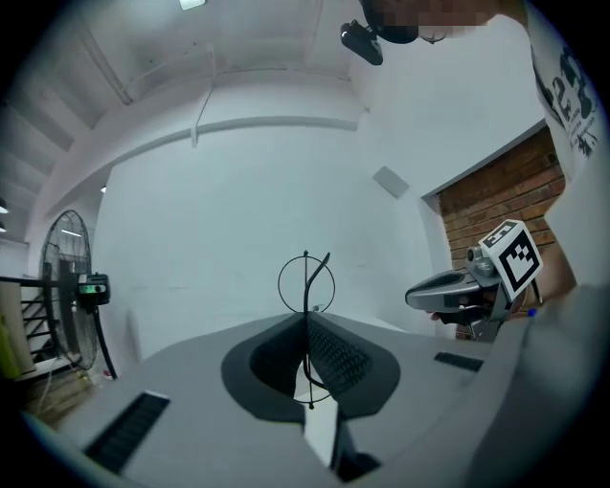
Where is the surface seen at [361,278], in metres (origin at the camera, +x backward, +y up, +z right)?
(-0.775, -0.198, 0.319)

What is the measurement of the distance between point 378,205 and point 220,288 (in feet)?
3.520

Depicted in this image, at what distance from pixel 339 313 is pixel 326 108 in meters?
1.551

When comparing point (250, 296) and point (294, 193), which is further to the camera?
point (294, 193)

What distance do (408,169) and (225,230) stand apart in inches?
48.39

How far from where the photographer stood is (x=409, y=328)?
75.8 cm

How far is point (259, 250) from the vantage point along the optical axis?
732mm

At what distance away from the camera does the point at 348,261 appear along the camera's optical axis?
78.2 centimetres

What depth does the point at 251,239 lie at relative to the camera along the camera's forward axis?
28.97 inches

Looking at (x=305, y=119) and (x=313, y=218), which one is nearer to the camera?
(x=313, y=218)

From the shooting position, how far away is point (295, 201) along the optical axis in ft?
2.657

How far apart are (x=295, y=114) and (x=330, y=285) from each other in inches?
49.38

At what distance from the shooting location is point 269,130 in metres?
0.897

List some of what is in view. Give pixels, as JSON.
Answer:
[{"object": "glasses", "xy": [305, 287]}]

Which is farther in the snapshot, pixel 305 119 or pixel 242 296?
pixel 305 119

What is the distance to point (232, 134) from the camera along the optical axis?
2.798 feet

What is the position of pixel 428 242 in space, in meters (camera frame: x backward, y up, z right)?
(-0.708, 0.007, 0.734)

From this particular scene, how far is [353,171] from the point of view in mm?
916
